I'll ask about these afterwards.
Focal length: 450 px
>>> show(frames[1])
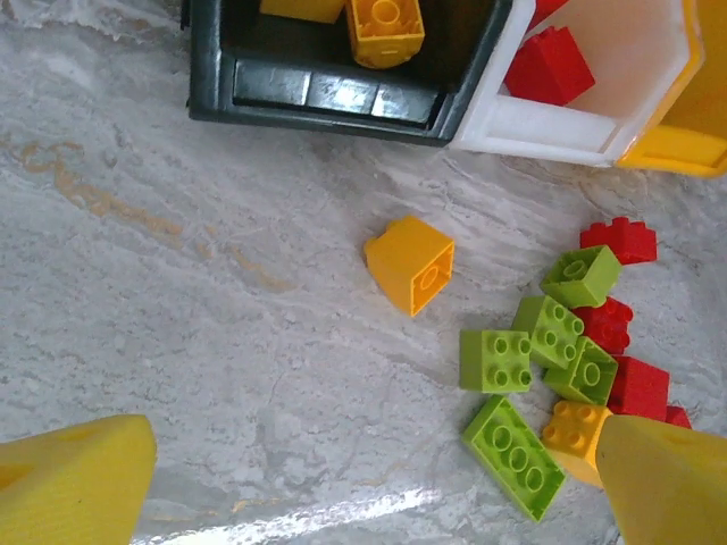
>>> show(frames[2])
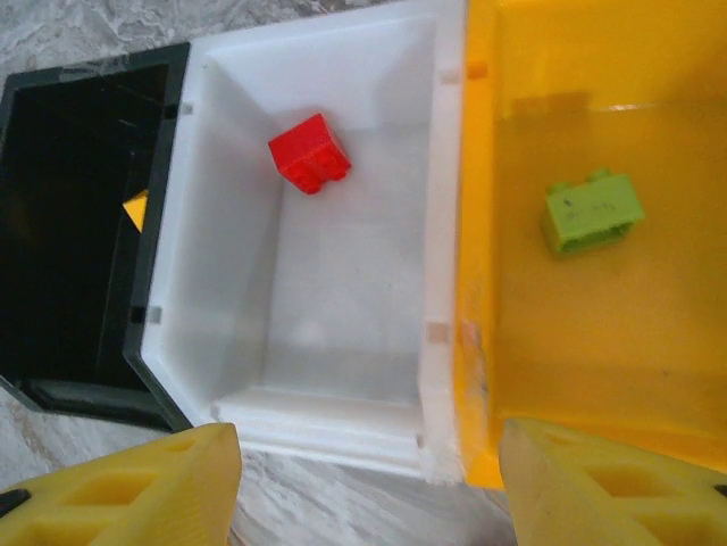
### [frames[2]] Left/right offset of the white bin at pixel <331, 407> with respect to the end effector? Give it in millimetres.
left: 16

